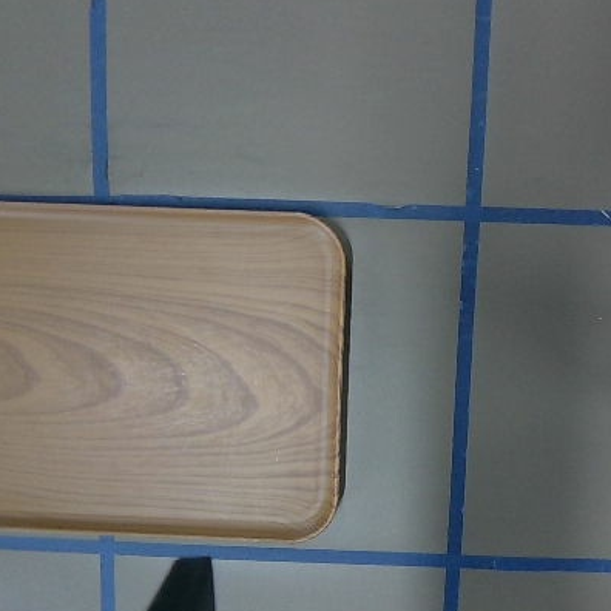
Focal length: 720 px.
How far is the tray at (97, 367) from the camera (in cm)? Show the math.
Actual size ≈ 22.6 cm
Edges: (101, 531), (114, 207)
Size in the image = √((114 − 101)² + (531 − 207)²) = 324 px
Depth = focal length × actual size ÷ size in the image = 720 × 22.6 ÷ 324 = 50.2 cm
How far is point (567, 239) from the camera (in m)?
0.474
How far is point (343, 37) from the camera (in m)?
0.459
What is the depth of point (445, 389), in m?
0.489
